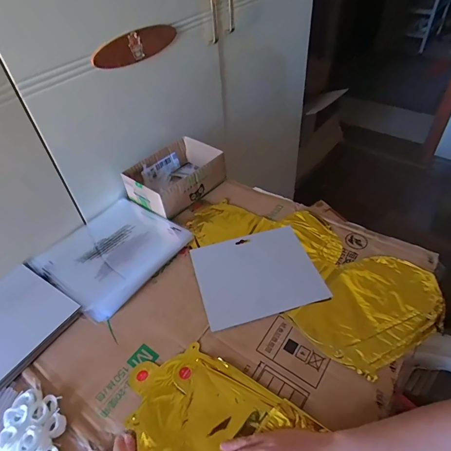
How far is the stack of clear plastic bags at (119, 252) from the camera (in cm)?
61.4
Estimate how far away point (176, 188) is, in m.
0.681
